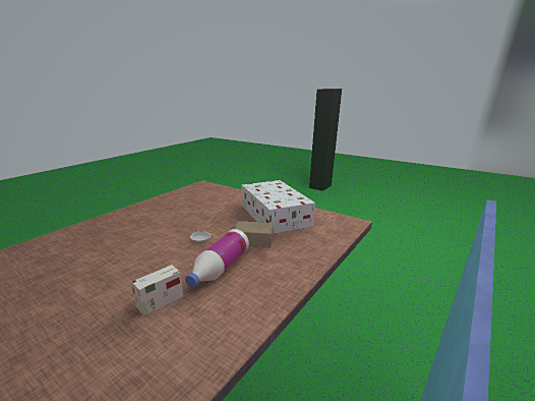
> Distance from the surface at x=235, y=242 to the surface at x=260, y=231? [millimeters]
114
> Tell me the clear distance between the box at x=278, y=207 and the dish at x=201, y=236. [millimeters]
176
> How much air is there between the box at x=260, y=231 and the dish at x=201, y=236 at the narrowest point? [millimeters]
75
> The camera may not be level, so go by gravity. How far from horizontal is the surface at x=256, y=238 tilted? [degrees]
89
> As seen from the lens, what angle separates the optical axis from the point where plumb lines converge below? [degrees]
69
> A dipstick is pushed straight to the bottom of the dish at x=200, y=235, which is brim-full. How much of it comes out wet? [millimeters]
11
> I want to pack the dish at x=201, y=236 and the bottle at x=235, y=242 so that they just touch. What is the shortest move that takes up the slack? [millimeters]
70
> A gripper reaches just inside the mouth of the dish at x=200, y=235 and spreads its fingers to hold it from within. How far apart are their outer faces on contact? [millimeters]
56
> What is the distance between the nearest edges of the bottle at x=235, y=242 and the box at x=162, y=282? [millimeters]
12
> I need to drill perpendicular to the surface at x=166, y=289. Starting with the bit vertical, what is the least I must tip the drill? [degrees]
90
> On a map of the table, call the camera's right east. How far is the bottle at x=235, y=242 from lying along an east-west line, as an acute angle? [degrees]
66
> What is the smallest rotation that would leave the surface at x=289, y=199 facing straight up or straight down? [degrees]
0
